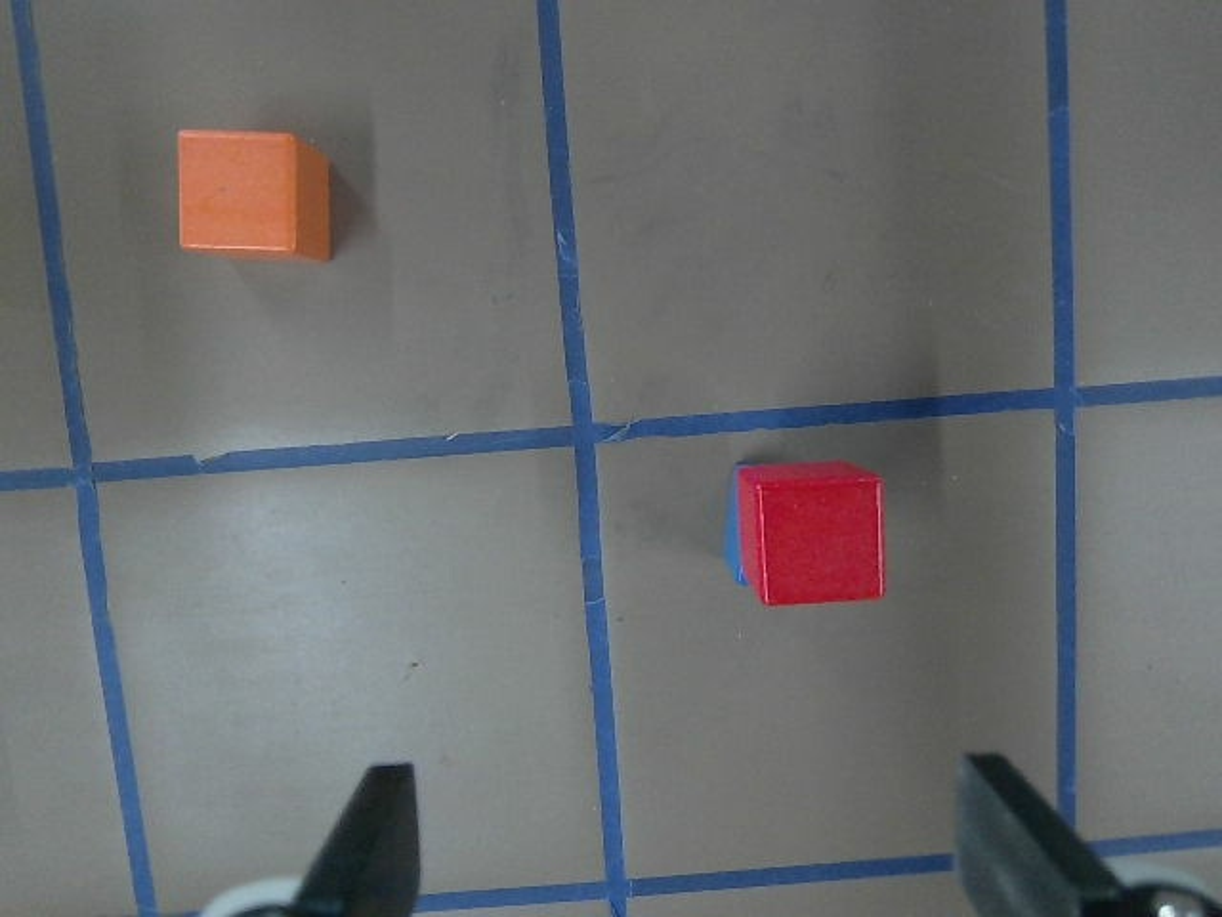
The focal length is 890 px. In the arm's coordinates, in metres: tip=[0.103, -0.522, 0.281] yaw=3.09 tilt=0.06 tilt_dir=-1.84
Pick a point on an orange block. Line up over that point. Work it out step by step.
Orange block: at (252, 186)
Where the gripper would land: (633, 546)
Offset right in the image ≈ -0.157 m
Offset up in the image ≈ 0.164 m
Image right, in the arm's axes = (cos(yaw), sin(yaw)) = (cos(3.09), sin(3.09)) = (-0.999, 0.052)
Image up, in the arm's axes = (-sin(yaw), cos(yaw)) = (-0.052, -0.999)
Move = offset right * image right + offset up * image up = -0.157 * (-0.999, 0.052) + 0.164 * (-0.052, -0.999) = (0.148, -0.172) m
Goal = tip + move = (0.103, -0.522) + (0.148, -0.172) = (0.251, -0.694) m
Length of the move = sqrt(0.148^2 + (-0.172)^2) = 0.227 m
Already lined up (within 0.02 m)? 0.227 >= 0.02, so no
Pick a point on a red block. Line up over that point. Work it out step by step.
Red block: at (808, 516)
Where the gripper would land: (633, 546)
Offset right in the image ≈ 0.067 m
Offset up in the image ≈ 0.023 m
Image right, in the arm's axes = (cos(yaw), sin(yaw)) = (cos(3.09), sin(3.09)) = (-0.999, 0.052)
Image up, in the arm's axes = (-sin(yaw), cos(yaw)) = (-0.052, -0.999)
Move = offset right * image right + offset up * image up = 0.067 * (-0.999, 0.052) + 0.023 * (-0.052, -0.999) = (-0.068, -0.019) m
Goal = tip + move = (0.103, -0.522) + (-0.068, -0.019) = (0.035, -0.541) m
Length of the move = sqrt((-0.068)^2 + (-0.019)^2) = 0.071 m
Already lined up (within 0.02 m)? 0.071 >= 0.02, so no
